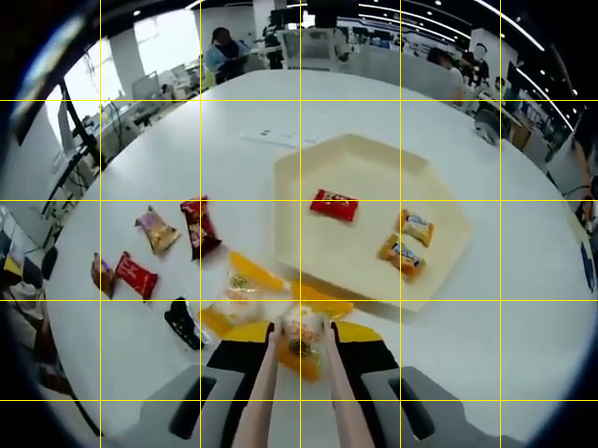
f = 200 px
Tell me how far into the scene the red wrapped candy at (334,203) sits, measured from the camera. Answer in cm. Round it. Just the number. 19
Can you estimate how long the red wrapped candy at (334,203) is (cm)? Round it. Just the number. 4
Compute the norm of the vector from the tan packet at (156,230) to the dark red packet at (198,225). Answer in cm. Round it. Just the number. 6
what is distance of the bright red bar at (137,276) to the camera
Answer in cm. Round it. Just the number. 15
